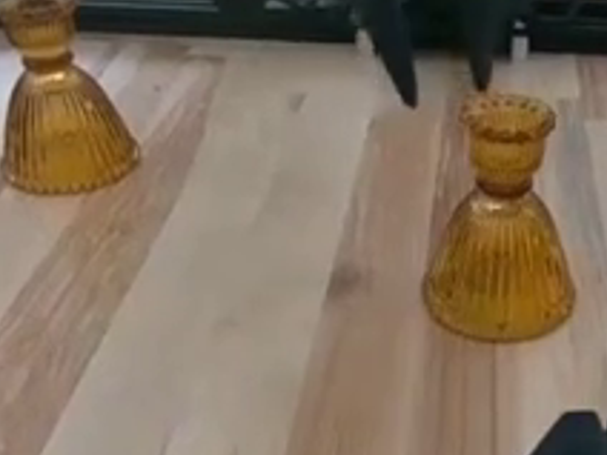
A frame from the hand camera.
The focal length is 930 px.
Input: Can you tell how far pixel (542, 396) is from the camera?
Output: 14.0 in
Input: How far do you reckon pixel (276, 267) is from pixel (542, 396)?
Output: 5.8 in
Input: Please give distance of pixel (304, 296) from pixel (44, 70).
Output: 7.3 in
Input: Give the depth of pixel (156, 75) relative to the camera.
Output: 25.2 in
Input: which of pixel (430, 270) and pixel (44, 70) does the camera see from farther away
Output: Pixel (44, 70)
